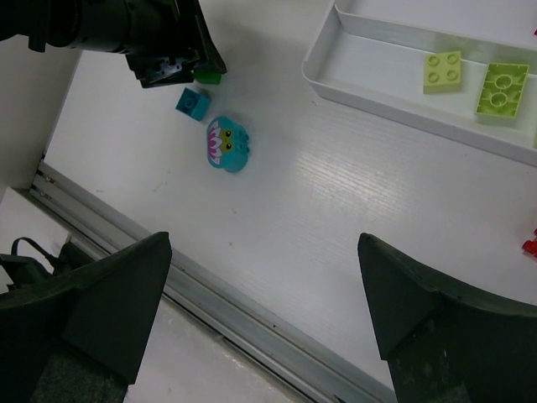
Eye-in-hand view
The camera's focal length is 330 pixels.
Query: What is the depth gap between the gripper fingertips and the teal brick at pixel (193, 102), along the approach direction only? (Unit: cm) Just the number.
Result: 28.4
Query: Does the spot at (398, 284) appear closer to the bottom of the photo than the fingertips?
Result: yes
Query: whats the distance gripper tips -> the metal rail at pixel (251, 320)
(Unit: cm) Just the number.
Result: 27.6
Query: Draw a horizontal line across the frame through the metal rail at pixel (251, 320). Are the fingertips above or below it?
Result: above
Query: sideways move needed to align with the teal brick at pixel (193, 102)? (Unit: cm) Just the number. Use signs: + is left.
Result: 10.2
